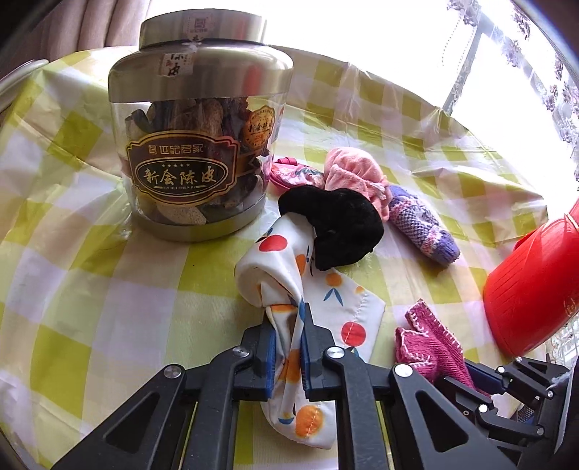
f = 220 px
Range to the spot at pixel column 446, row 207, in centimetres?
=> 34.3 cm
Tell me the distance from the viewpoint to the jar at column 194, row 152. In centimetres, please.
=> 11.3 cm
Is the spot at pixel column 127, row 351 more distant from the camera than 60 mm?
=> yep
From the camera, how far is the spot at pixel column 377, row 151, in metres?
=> 0.392 m
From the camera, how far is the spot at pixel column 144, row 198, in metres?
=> 0.132 m
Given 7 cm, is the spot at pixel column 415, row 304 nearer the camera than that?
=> nope
